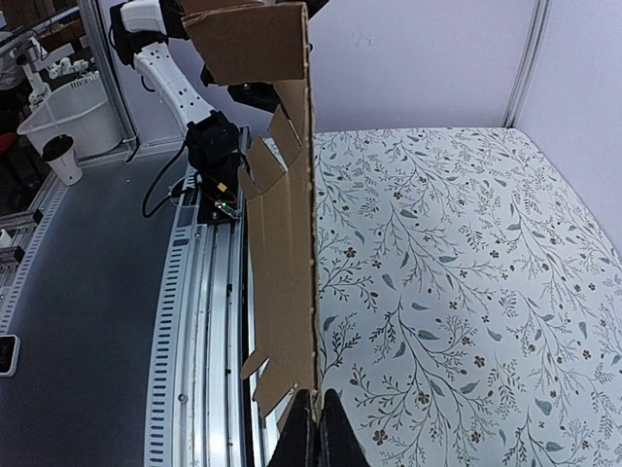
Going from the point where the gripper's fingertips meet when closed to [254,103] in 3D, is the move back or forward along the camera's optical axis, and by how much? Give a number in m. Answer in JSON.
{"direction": "forward", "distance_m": 0.191}

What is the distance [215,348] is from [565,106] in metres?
0.881

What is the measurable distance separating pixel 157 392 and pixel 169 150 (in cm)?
56.1

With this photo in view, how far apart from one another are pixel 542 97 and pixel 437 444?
32.20 inches

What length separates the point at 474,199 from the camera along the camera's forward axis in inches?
23.31

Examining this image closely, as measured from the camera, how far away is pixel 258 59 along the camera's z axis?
10.4cm

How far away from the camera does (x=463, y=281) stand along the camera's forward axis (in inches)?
18.65

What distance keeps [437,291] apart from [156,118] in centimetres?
71.9

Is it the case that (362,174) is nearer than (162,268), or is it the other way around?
(162,268)

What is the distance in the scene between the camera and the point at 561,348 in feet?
1.250

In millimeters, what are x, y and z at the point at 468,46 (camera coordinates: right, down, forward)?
(378, -447, 655)

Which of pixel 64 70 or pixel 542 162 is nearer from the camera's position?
pixel 542 162

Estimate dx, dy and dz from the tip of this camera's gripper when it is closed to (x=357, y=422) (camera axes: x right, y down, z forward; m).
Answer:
(0.050, 0.170, 0.247)

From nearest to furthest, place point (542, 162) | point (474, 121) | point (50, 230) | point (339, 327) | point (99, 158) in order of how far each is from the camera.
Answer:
point (339, 327) → point (50, 230) → point (542, 162) → point (99, 158) → point (474, 121)

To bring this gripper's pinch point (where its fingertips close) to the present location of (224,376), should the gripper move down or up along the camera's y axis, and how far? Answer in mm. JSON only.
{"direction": "down", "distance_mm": 134}

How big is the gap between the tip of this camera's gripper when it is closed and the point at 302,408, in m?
0.026

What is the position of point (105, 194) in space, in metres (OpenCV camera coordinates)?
(-0.463, -0.083, 0.639)

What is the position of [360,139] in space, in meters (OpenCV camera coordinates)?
(0.107, -0.208, 0.729)

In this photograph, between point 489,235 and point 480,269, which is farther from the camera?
point 489,235

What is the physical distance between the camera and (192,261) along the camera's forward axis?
1.677 feet

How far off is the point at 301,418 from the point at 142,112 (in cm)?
82.0

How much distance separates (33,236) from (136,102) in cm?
39.7

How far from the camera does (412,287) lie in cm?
47.2

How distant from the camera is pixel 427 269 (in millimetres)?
493

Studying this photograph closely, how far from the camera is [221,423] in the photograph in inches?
13.69

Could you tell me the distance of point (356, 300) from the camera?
1.518ft

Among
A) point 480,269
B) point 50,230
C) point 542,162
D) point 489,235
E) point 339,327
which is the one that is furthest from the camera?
point 542,162
